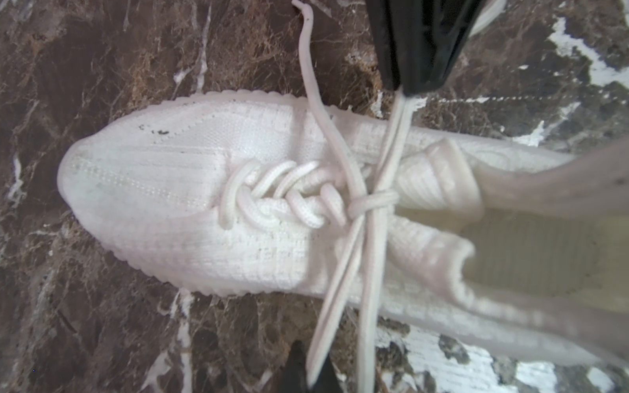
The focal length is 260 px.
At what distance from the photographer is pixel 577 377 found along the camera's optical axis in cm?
11.4

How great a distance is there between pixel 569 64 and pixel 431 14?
0.396ft

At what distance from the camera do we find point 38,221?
6.00 inches

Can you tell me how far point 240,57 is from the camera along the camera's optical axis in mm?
159

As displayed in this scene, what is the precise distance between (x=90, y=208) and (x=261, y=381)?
0.109 metres

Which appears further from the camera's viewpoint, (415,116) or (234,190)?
(415,116)

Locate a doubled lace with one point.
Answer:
[341, 296]

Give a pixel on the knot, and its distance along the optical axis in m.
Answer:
(372, 202), 0.075 m

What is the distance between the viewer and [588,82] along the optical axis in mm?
137

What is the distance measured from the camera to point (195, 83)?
0.521 ft

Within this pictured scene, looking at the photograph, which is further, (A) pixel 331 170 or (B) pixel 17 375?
(B) pixel 17 375

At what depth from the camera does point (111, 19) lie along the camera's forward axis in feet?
0.570

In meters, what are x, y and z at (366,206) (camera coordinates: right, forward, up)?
(0.015, 0.076, -0.003)

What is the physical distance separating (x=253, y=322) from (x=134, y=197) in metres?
0.079

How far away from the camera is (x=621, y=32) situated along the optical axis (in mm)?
141

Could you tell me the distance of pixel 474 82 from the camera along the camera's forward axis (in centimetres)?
14.3

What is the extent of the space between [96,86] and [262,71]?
0.108m

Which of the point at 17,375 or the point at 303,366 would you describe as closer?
the point at 303,366

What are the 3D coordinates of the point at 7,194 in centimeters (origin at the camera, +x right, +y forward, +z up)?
(-19.0, 15.8, 0.1)
